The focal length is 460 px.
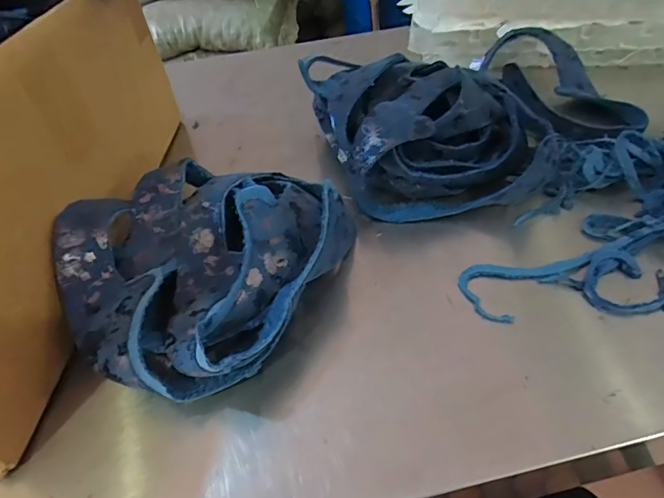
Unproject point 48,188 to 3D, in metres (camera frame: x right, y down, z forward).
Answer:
(-0.221, -0.047, 0.369)

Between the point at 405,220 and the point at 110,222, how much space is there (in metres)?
0.27

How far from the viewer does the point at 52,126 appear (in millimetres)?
378

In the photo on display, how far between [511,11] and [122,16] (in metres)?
0.53

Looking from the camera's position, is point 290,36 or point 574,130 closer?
point 574,130

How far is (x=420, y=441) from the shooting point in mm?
289

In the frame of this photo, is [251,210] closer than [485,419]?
No

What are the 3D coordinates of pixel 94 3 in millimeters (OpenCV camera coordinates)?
(-238, -248, 474)

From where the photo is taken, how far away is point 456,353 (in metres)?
0.33

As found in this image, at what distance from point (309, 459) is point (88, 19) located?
0.45 m

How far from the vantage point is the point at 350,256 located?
1.494 ft

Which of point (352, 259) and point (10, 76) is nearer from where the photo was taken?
point (10, 76)

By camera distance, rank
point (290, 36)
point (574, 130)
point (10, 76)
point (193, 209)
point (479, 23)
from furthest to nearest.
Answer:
point (290, 36) → point (479, 23) → point (574, 130) → point (193, 209) → point (10, 76)

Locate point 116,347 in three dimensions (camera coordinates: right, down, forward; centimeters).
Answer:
(-14.5, 6.6, 31.7)

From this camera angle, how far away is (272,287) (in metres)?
0.36

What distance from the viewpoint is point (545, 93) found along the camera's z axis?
720 millimetres

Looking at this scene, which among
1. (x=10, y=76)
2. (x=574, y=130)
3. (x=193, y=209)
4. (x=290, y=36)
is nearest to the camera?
(x=10, y=76)

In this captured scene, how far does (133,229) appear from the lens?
1.369 ft

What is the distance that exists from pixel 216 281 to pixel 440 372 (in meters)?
0.20

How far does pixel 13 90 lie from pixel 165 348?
8.40 inches

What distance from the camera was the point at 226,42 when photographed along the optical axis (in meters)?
2.37

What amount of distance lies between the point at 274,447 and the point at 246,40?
2.39 m

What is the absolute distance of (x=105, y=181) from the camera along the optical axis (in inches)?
17.40
